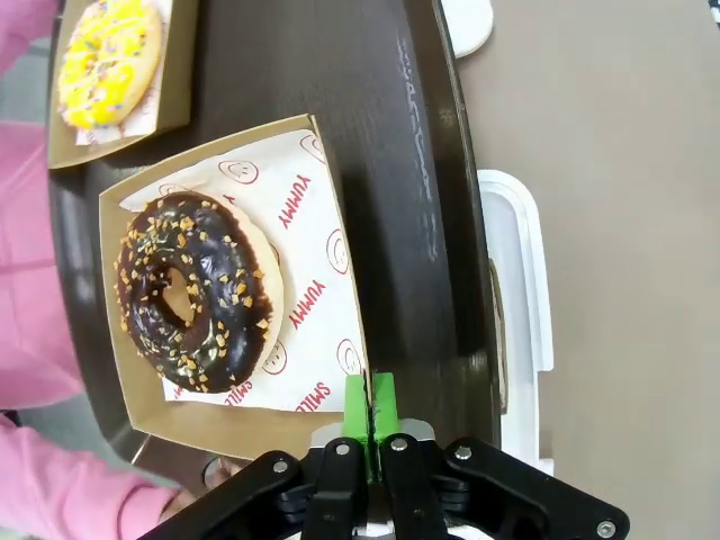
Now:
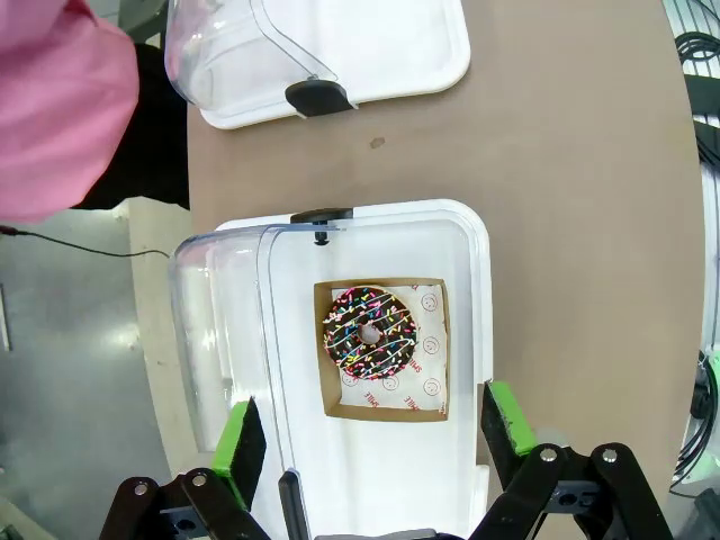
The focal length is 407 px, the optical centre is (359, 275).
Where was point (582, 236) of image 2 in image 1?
[636, 200]
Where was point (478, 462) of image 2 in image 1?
[542, 456]
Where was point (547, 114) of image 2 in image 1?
[583, 70]
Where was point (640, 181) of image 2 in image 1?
[689, 135]
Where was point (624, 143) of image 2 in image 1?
[668, 95]
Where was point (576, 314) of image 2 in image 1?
[637, 286]
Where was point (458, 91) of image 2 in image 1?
[485, 55]
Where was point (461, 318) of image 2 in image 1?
[515, 301]
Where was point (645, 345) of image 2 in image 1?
[710, 315]
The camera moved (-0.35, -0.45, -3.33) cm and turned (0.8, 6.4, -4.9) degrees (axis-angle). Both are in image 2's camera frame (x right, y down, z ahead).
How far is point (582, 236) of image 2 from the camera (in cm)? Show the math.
Same point in image 1: (636, 200)
Lens distortion: too large to triangulate
Depth ≈ 36.0 cm
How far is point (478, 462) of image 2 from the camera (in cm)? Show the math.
Same point in image 1: (542, 456)
Lens distortion: too large to triangulate
Depth ≈ 41.2 cm
